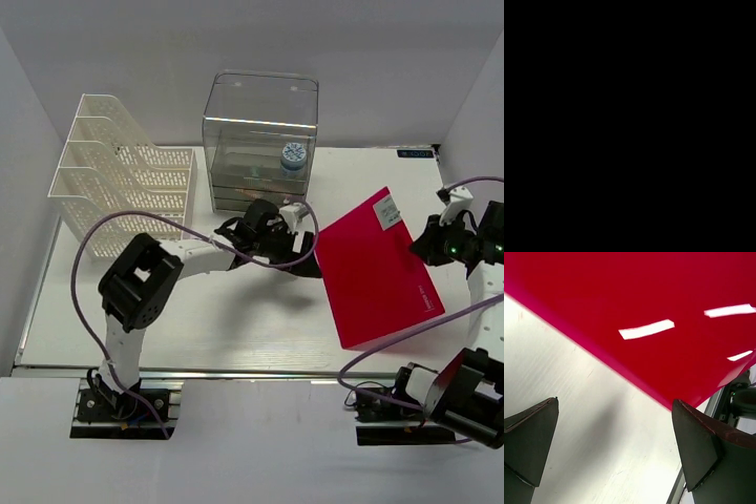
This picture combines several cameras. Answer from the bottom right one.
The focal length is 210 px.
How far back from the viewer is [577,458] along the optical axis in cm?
19.9

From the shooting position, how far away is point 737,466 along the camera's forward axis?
0.065 meters

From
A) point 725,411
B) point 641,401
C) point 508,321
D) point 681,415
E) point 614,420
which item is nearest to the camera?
point 681,415

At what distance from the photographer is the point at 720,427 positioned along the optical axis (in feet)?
0.302

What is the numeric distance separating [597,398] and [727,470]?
15.8cm

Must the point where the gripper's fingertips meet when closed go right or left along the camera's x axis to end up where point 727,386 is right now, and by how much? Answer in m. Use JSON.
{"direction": "right", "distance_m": 0.206}

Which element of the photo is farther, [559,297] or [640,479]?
[640,479]

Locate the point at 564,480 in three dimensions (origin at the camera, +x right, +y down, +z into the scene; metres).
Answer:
(-0.062, 0.097, 0.190)

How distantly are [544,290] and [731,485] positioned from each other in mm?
179

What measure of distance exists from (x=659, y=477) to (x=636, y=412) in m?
0.109

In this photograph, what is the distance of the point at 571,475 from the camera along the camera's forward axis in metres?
0.195

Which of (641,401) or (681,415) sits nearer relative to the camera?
(681,415)

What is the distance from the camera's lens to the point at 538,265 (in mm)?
157

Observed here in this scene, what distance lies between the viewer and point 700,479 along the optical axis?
0.095 metres

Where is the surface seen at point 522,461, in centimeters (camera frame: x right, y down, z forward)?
(-5.2, 4.0, 9.6)

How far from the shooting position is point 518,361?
0.531ft

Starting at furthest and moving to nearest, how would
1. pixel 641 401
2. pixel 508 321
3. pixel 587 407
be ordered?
pixel 641 401 > pixel 587 407 > pixel 508 321

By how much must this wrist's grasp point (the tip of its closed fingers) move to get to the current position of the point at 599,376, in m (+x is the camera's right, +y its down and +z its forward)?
(-0.020, -0.020, 0.066)

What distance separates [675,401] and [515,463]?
0.328 feet

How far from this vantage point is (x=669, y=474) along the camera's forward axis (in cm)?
30.3

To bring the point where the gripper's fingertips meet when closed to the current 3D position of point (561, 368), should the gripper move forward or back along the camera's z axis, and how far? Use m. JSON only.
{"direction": "forward", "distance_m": 0.037}

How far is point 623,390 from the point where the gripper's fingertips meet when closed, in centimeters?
8.9

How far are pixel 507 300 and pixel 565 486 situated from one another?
17.1cm

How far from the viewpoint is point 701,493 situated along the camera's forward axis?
95mm

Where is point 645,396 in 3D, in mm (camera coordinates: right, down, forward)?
(19, 24, 262)

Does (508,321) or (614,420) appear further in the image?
(614,420)

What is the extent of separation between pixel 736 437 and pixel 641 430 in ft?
0.617
